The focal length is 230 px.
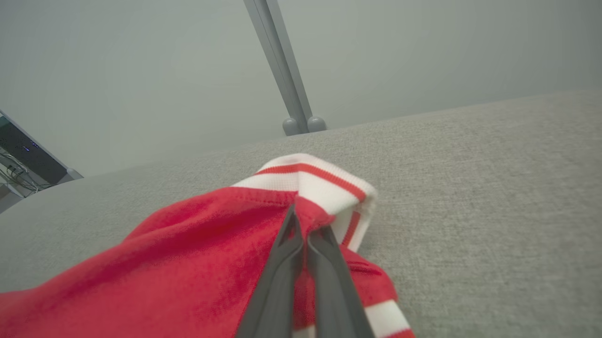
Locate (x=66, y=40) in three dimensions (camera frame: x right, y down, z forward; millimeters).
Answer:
(-561, -353, 526)

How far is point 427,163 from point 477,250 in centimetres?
6.4

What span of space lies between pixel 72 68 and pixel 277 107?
1.822ft

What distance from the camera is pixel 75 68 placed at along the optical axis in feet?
1.898

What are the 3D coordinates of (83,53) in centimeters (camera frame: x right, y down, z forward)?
(-52.6, -32.8, 54.3)

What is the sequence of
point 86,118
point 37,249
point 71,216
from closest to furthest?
point 37,249
point 71,216
point 86,118

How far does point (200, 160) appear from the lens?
26.2 cm

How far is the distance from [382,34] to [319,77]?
0.129m

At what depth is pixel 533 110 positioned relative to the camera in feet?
0.513

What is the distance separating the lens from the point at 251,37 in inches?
17.59

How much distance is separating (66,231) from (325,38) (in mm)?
454

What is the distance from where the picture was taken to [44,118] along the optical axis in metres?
0.733

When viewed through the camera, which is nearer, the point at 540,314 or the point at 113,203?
the point at 540,314

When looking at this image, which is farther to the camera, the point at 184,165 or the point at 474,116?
the point at 184,165

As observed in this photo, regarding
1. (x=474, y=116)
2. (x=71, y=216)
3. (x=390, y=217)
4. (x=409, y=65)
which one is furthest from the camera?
(x=409, y=65)

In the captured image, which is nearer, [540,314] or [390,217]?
[540,314]

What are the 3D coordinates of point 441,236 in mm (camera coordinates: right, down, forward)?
(65, 23, 106)

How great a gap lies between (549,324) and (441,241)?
4.3 cm

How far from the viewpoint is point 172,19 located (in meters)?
0.450

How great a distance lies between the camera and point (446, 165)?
139mm

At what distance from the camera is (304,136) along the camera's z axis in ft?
0.762

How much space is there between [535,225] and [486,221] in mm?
18

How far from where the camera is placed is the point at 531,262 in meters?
0.086
